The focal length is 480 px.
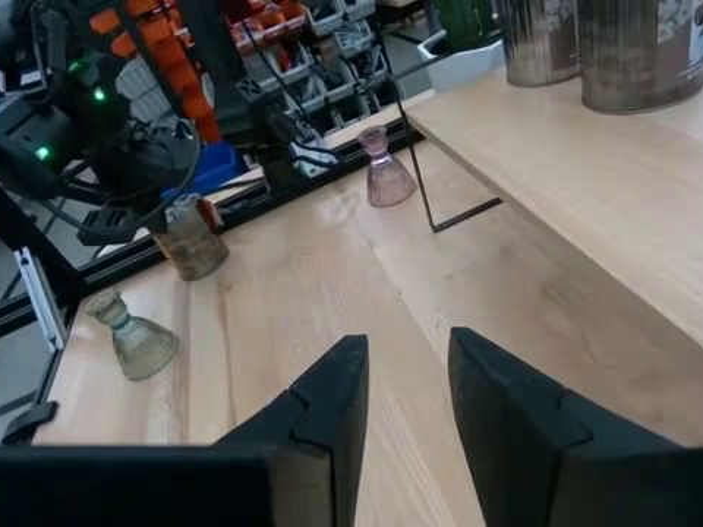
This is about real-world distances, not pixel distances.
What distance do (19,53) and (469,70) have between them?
1.523ft

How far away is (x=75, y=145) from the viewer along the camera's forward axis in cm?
44.2

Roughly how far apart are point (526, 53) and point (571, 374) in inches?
10.32

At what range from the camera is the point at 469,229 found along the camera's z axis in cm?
52.7

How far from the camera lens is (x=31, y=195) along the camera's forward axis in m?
0.412

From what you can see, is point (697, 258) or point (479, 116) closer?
point (697, 258)

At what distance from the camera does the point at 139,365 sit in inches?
20.64

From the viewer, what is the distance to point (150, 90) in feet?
9.303

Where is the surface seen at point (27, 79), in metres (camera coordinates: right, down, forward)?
(-0.283, -0.161, 0.417)

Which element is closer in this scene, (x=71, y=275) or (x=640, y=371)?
(x=640, y=371)

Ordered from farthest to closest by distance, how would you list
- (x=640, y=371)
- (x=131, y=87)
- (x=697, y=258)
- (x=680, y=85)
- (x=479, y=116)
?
1. (x=131, y=87)
2. (x=479, y=116)
3. (x=640, y=371)
4. (x=680, y=85)
5. (x=697, y=258)

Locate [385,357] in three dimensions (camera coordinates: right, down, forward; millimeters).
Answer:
(31, 85, 426)

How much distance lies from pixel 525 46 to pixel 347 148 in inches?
16.53

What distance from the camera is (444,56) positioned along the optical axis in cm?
57.4

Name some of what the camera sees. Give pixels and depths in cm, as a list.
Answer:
- table (300, 322): 50.6 cm

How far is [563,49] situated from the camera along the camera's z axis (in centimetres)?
37.8

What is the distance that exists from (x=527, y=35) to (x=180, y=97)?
2.872 m

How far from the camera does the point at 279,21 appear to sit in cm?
232.1
